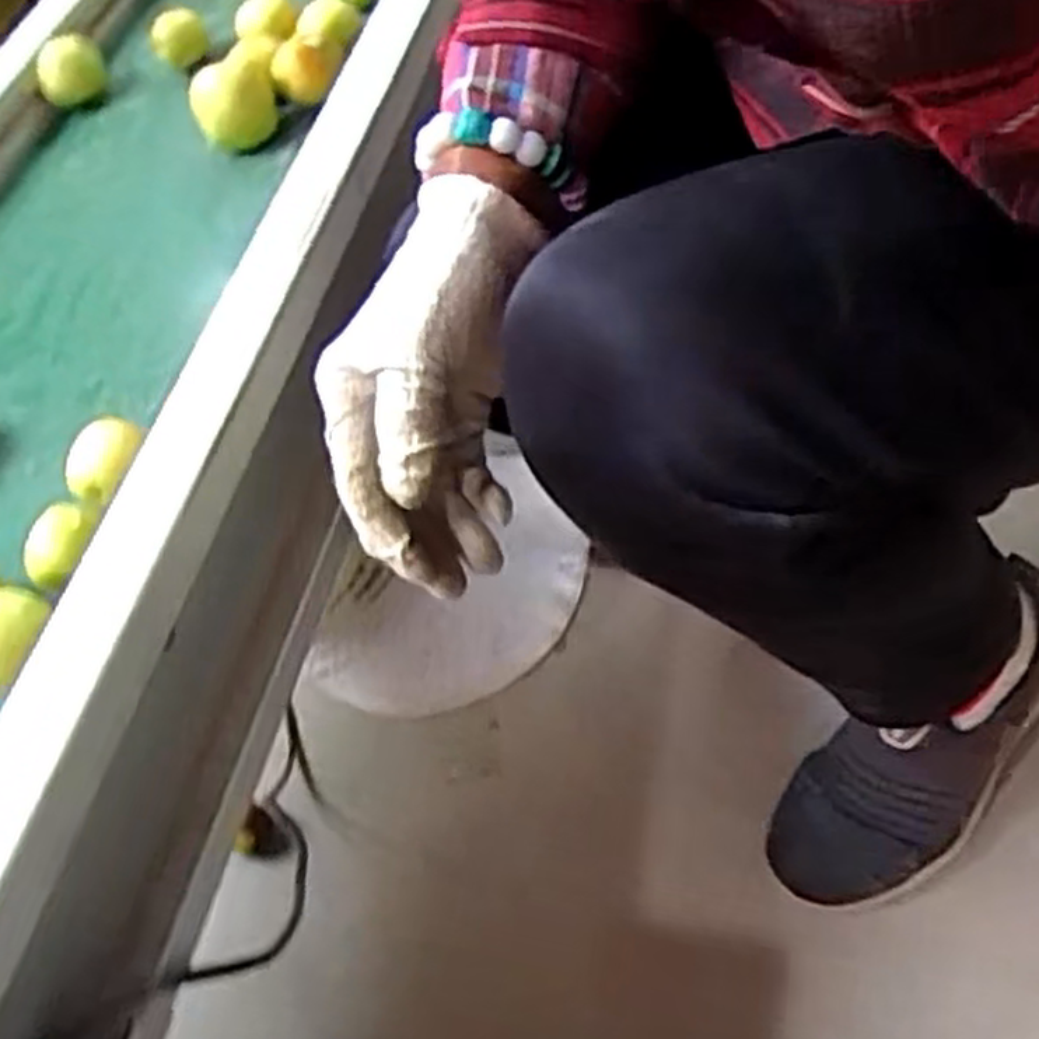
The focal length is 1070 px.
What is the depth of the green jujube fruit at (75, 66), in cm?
70.2
